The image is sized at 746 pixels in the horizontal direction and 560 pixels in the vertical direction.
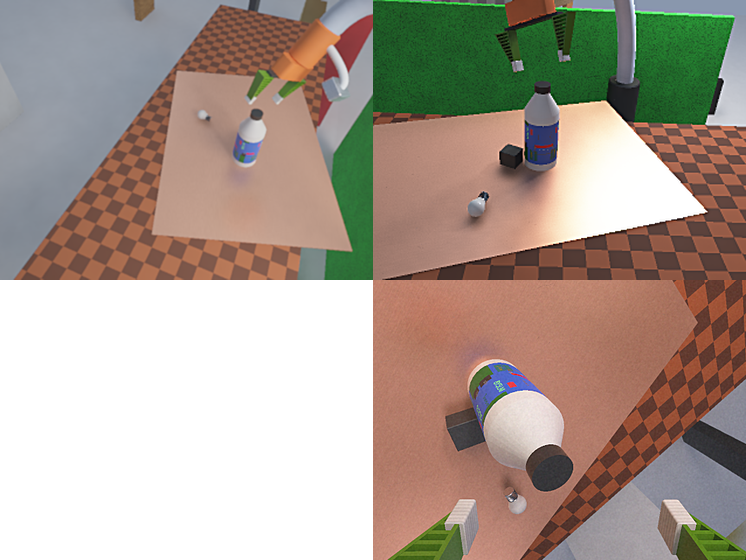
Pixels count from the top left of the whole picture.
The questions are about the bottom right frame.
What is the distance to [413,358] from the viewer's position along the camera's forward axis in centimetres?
24.9

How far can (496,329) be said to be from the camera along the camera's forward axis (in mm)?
270

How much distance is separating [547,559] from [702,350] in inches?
76.90

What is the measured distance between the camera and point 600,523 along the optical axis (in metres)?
1.719

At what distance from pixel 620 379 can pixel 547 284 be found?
17.4 cm

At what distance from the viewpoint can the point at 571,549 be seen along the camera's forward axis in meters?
1.706

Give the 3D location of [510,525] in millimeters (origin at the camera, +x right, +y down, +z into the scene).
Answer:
(-84, 181, 419)

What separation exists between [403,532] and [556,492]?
0.232 metres

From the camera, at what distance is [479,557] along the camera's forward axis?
421 mm

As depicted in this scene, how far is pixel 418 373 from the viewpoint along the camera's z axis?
0.257m

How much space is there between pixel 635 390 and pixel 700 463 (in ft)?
7.415

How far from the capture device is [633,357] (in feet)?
1.209

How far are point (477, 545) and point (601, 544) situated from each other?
4.683ft

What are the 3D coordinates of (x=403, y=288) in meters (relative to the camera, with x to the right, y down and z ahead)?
(-0.139, -0.117, 0.222)

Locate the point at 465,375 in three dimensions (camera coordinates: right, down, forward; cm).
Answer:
(-10.6, -5.0, 27.7)

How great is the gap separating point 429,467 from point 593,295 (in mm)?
292

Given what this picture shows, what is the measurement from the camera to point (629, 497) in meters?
1.727

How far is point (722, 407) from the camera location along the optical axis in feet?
6.597
